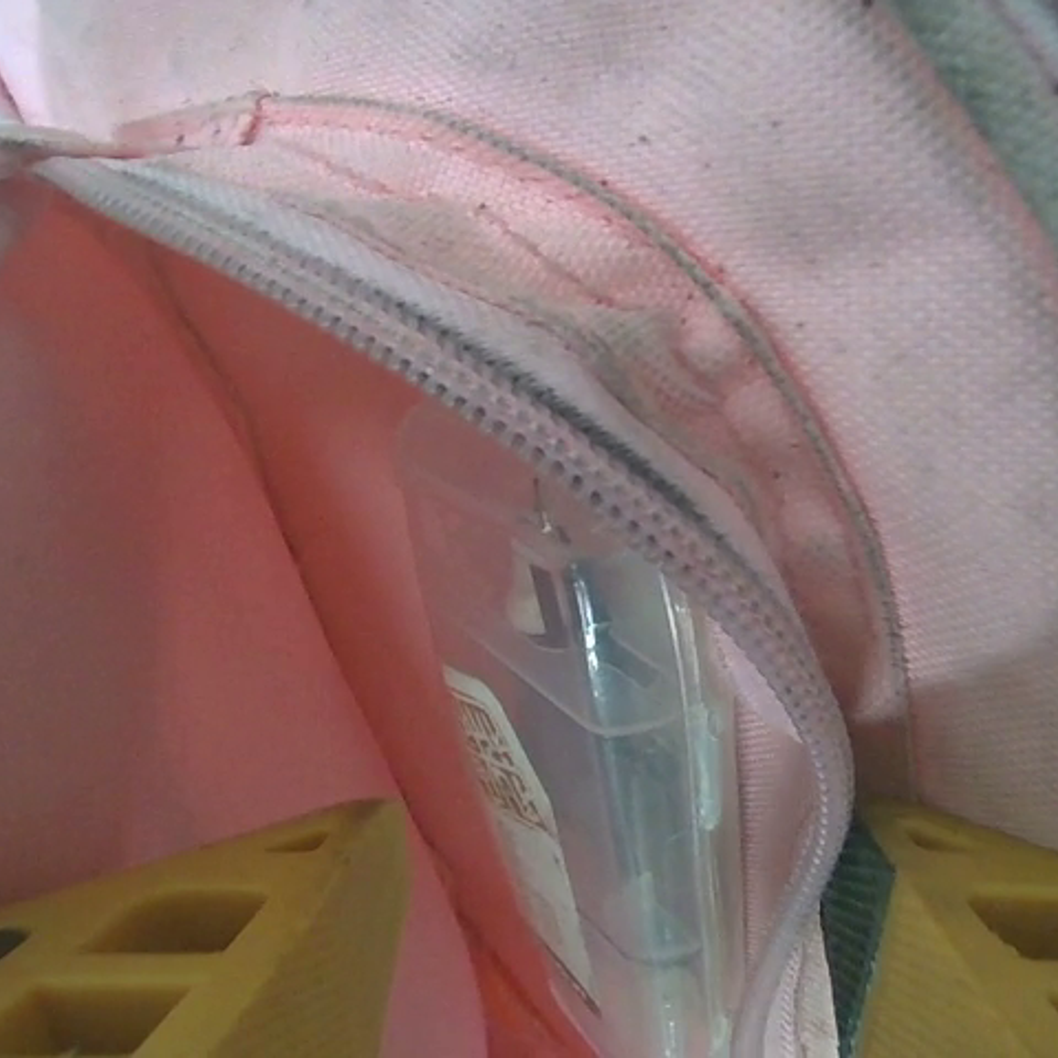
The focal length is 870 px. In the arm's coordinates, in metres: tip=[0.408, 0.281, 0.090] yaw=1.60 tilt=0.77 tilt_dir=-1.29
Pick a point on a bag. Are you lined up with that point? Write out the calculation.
Bag: pixel (849, 298)
Where the gripper would land if lowered straight down: (701, 759)
Offset right in the picture ~ 0.006 m
Offset up in the picture ~ 0.056 m
Picture right, in the arm's axes = (cos(yaw), sin(yaw)) = (cos(1.60), sin(1.60)) = (-0.029, 1.000)
Picture up, in the arm's axes = (-sin(yaw), cos(yaw)) = (-1.000, -0.029)
Move = offset right * picture right + offset up * picture up = 0.006 * (-0.029, 1.000) + 0.056 * (-1.000, -0.029) = (-0.056, 0.004) m
Goal = tip + move = (0.408, 0.281) + (-0.056, 0.004) = (0.352, 0.285) m
Length of the move = sqrt((-0.056)**2 + 0.004**2) = 0.056 m
Lined up (within 0.02 m)? 0.056 >= 0.02, so no
